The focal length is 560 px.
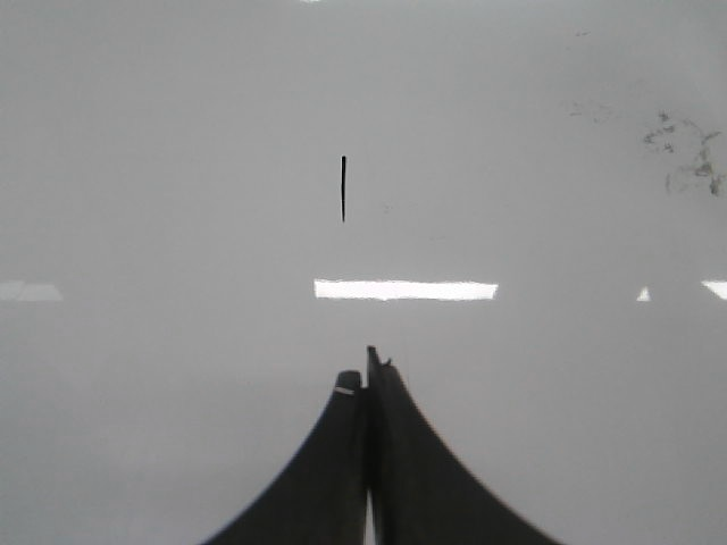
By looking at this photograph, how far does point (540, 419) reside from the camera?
14.01 inches

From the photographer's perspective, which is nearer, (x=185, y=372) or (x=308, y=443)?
(x=308, y=443)

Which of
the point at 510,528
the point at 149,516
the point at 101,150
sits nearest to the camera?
the point at 510,528

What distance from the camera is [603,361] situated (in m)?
0.36

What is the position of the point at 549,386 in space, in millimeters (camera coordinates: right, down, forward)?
(121, 81, 358)

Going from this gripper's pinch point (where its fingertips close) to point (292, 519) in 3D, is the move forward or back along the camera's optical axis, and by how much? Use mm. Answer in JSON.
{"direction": "back", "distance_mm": 51}

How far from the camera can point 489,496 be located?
69mm

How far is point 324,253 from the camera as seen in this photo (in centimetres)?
36.9

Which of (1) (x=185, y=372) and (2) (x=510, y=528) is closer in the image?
(2) (x=510, y=528)

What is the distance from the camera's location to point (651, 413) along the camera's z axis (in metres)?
0.36

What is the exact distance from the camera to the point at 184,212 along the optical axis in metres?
0.37

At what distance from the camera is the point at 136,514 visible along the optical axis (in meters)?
0.35

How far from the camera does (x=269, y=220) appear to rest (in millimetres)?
371

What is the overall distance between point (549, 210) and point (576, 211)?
0.059 ft

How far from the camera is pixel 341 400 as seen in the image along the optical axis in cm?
9.9

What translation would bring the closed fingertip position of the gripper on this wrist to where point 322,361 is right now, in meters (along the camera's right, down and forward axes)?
(-0.027, 0.034, 0.244)

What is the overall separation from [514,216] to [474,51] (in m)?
0.12

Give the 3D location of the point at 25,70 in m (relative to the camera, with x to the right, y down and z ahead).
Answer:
(-0.228, -0.129, 0.385)

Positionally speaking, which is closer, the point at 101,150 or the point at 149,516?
the point at 149,516

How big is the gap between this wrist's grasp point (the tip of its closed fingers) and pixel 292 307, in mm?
252

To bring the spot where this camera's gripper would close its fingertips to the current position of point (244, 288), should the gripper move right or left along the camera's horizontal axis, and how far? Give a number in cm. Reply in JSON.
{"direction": "left", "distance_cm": 7.8}

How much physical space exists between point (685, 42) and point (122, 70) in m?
0.39

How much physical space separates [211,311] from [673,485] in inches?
12.20

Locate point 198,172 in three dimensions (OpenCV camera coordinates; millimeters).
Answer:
(-108, -59, 376)

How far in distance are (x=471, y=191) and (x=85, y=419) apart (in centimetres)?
28.8

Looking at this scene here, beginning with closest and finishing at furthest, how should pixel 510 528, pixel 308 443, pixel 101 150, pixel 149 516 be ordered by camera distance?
pixel 510 528 → pixel 308 443 → pixel 149 516 → pixel 101 150

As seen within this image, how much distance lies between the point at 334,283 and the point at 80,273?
165 millimetres
